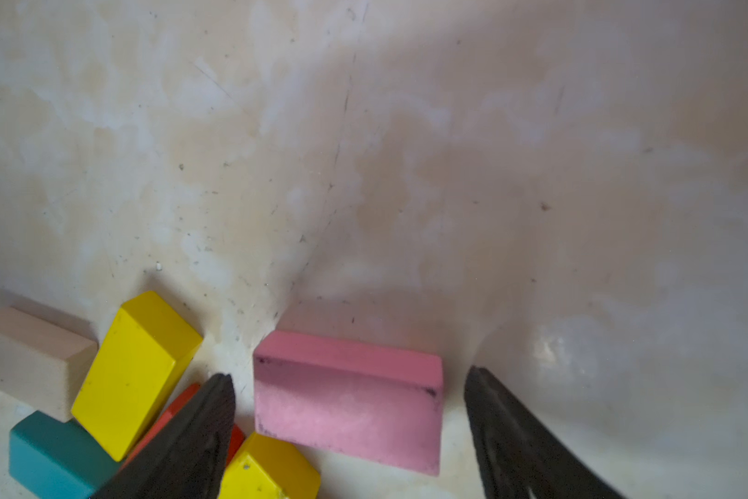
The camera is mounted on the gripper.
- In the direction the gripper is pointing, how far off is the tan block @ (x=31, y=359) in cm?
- 3.1 centimeters.
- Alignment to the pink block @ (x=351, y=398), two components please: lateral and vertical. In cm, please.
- Right 0.1 centimeters and down 0.7 centimeters.
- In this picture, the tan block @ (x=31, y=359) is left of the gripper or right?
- Left.
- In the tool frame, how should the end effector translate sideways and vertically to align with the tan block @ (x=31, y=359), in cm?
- Left 14.0 centimeters and down 2.7 centimeters.
